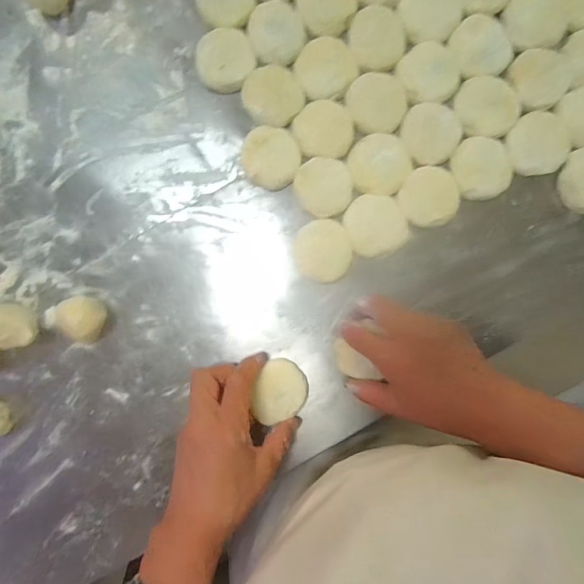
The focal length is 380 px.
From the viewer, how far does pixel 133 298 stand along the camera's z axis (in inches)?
15.58

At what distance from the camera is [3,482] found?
40.2cm

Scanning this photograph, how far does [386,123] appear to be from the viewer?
378 mm

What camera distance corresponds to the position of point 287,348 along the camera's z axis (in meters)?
0.394

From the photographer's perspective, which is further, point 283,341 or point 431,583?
point 283,341

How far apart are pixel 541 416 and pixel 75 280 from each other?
1.449 feet

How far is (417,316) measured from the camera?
0.326 metres

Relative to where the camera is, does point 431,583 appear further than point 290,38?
No

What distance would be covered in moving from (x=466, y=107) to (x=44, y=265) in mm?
454

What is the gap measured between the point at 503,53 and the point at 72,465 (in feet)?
1.978

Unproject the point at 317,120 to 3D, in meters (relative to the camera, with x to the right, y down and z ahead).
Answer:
(0.025, -0.168, 0.373)

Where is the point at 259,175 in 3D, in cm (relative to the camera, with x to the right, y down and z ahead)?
(-3.2, -11.6, 37.8)

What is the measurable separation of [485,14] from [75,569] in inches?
27.57

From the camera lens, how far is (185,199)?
15.42 inches

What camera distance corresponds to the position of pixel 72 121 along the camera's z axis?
15.18 inches

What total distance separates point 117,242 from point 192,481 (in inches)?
9.57

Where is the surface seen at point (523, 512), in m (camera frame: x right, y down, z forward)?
(0.122, 0.116, 0.200)

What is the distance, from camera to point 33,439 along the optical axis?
399 mm

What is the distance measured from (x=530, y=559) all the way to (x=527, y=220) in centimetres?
31.0

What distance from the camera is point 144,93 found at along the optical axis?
388mm
